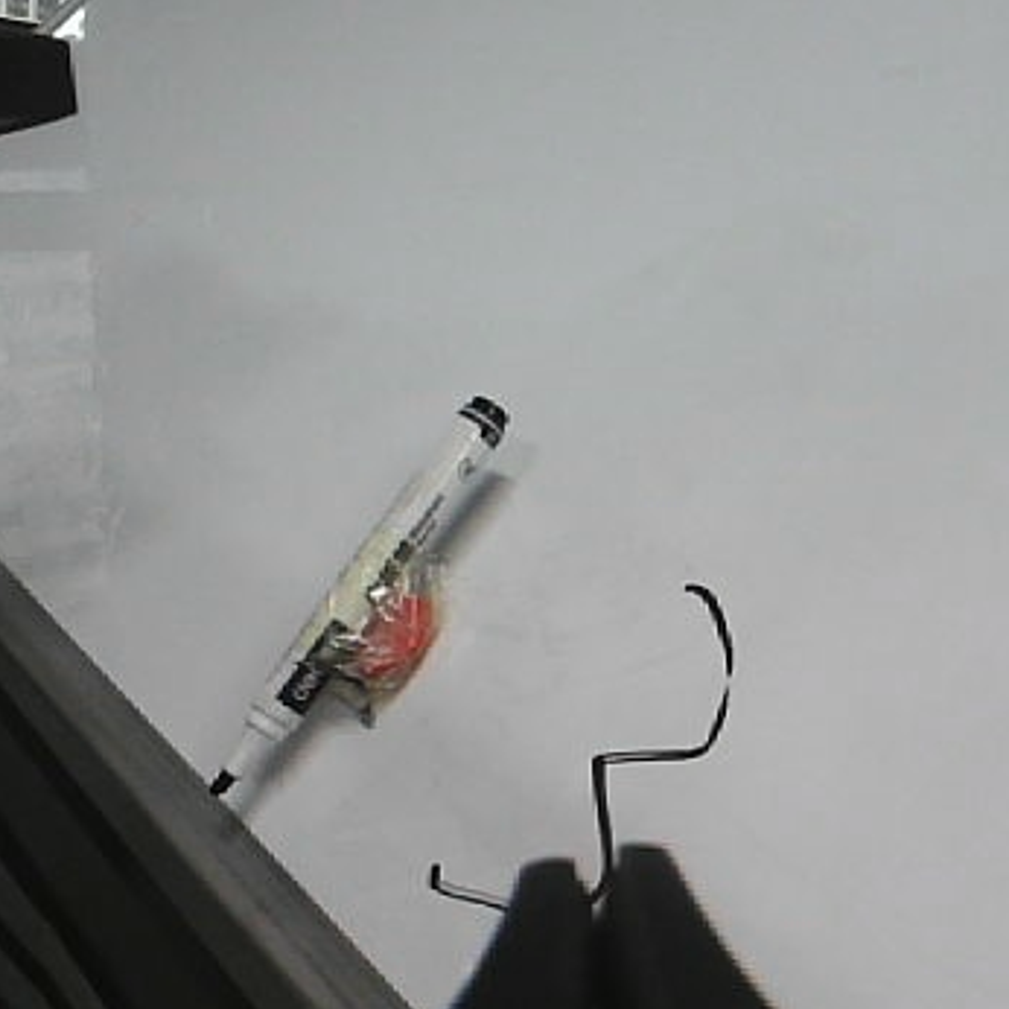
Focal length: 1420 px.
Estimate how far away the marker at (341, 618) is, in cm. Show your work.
Actual span ≈ 13.7 cm
Edges: (217, 792), (494, 406)
Apparent span = sqrt((494 - 217)^2 + (792 - 406)^2) = 475 px
Distance = focal length * actual span / apparent span = 1420 * 13.7 / 475 = 41.0 cm
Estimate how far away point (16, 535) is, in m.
0.564
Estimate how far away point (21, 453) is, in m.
0.598
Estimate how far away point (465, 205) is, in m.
0.546
